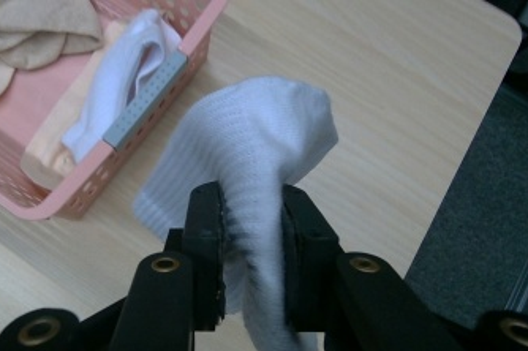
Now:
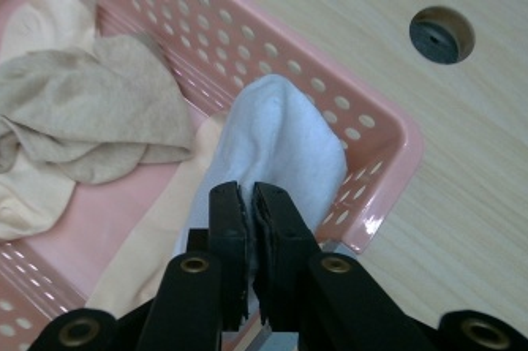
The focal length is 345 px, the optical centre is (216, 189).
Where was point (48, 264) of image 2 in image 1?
out of view
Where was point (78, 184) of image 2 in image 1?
[16, 70]
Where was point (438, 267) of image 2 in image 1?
hidden
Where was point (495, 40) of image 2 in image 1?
out of view
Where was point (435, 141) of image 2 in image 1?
[281, 31]
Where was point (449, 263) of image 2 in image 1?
hidden
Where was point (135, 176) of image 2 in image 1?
[59, 63]
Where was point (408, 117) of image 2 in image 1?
out of view
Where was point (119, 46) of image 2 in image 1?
out of view
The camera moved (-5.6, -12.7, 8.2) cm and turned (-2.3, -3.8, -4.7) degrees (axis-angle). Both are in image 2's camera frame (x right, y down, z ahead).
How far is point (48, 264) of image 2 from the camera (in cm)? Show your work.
Same point in image 1: out of view, so can't triangulate
Depth by eye ≈ 21.8 cm
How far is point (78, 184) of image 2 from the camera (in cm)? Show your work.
Same point in image 1: (16, 70)
Lens distortion: small
With the camera's turn undone = (16, 70) rotated by (2.3, 3.8, 4.7) degrees = (53, 44)
Parallax in y = 44 - 184 = -140 px
Pixels from centre = 44 - 189 = -145 px
Depth = (focal length * move down - pixels from centre * move ahead) / parallax = (345 * (-12.7) - (-145) * 8.2) / (-140) = (-4381.5 - (-1189)) / (-140) = -3192.5 / (-140) = 22.8 cm
